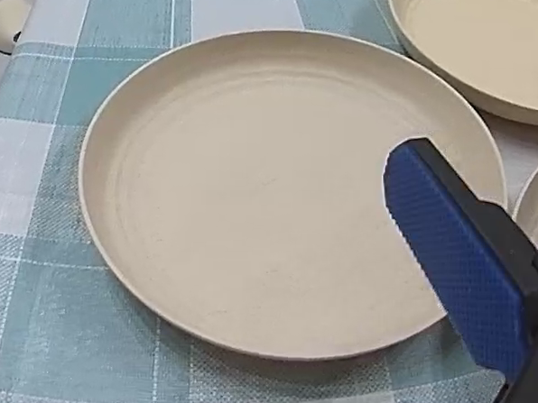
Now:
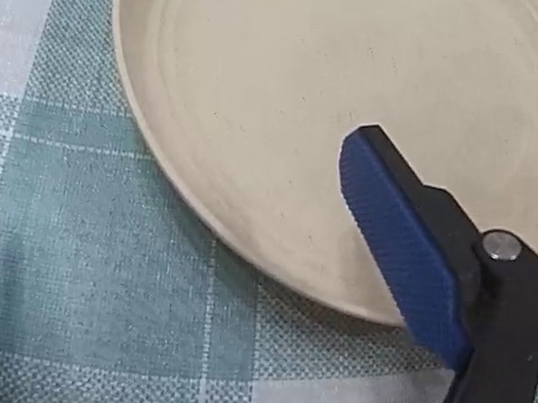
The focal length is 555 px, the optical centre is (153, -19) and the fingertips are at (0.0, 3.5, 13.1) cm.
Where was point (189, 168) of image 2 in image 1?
[133, 271]
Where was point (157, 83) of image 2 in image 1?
[113, 218]
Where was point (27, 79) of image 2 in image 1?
[28, 224]
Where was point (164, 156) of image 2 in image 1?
[110, 262]
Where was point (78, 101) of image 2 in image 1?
[64, 236]
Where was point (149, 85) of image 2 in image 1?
[107, 220]
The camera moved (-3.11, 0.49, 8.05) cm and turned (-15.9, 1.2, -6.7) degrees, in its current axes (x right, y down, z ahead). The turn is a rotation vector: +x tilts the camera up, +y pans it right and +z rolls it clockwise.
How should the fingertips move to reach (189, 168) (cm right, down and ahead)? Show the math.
Same point in image 1: (133, 271)
Lens distortion: too large to triangulate
Estimated depth: about 14.1 cm
Right of the camera: about 1.0 cm
Down from the camera: about 5.0 cm
From the fingertips = (right, down, depth) - fingertips = (1.0, 5.0, 14.1) - (0.0, 3.5, 13.1) = (1.0, 1.5, 1.0) cm
Is that point where the fingertips would close? maybe
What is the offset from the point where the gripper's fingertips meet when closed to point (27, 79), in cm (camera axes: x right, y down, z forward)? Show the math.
Same point in image 1: (28, 224)
Lens distortion: too large to triangulate
Estimated depth: about 16.9 cm
Right of the camera = (x - centre x) * depth / focal length = (27 - 153) * 16.9 / 555 = -3.8 cm
Down from the camera = (y - centre y) * depth / focal length = (79 - (-19)) * 16.9 / 555 = 3.0 cm
From the fingertips = (right, down, depth) - fingertips = (-3.8, 3.0, 16.9) - (0.0, 3.5, 13.1) = (-3.8, -0.5, 3.8) cm
Is that point where the fingertips would close? no
